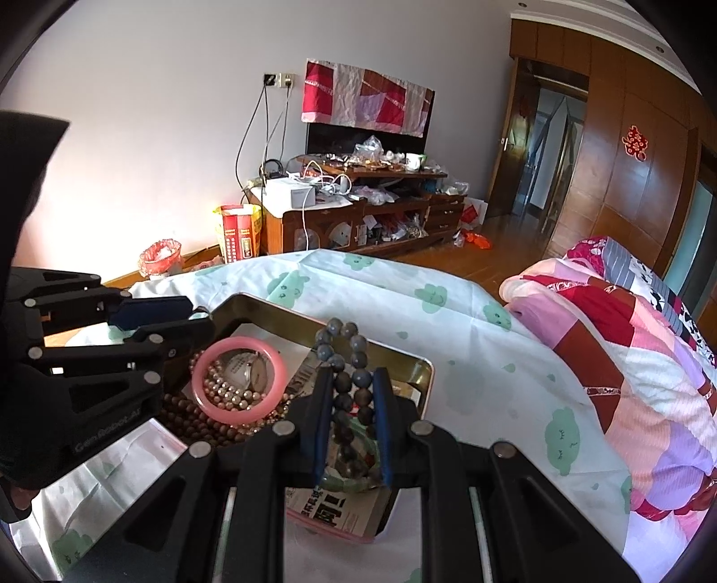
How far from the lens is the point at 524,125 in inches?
88.28

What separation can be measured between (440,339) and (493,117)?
2.865 metres

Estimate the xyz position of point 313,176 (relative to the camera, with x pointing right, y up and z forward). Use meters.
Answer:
(-0.189, 0.665, 1.293)

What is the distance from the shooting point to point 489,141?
7.007 feet

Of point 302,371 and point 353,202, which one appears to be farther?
point 353,202

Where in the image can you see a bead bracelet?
(347, 358)

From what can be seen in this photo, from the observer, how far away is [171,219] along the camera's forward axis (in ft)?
3.839

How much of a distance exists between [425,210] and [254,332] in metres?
1.608

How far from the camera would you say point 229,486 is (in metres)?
0.061

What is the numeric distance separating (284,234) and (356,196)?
15.34 inches

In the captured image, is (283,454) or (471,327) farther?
(471,327)

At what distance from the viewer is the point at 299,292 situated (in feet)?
1.063

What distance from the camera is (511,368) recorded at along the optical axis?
0.254m

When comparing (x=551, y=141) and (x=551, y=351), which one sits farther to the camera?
(x=551, y=141)

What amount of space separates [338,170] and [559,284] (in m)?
1.034

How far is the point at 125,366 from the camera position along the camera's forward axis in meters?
0.082

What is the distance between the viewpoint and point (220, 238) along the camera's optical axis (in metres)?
1.236

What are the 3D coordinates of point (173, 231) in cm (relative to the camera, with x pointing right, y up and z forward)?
(-94.4, 39.5, 121.1)
